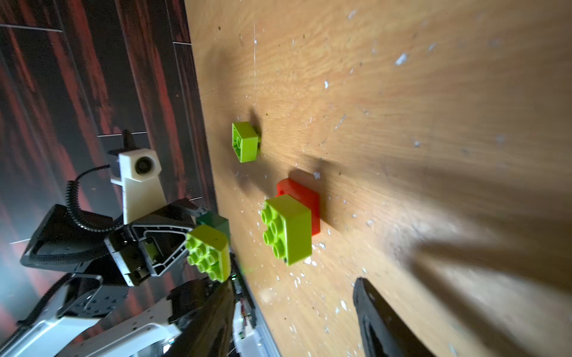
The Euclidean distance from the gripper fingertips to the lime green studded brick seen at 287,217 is 0.037 m.
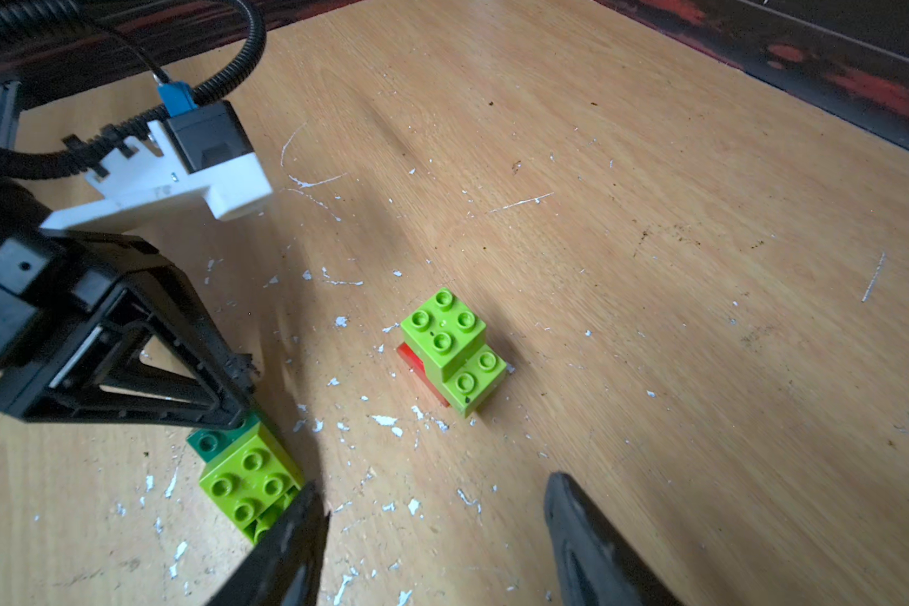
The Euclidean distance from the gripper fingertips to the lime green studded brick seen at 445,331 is 0.091 m.
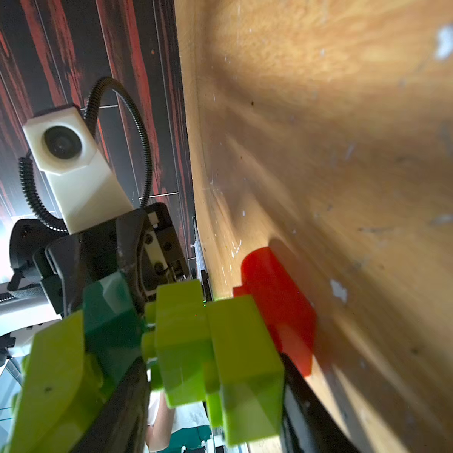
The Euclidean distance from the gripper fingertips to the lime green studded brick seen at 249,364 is 0.026 m.
